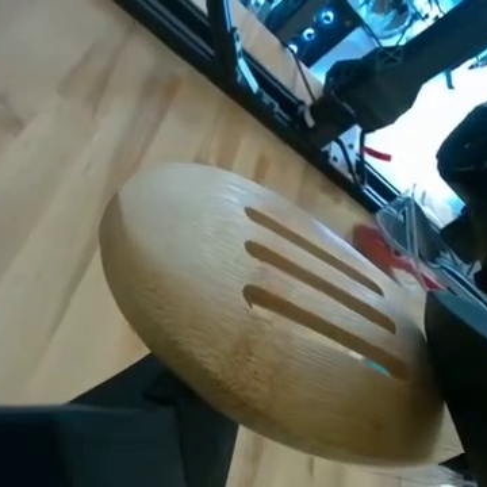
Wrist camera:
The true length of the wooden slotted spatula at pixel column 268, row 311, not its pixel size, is eight centimetres.
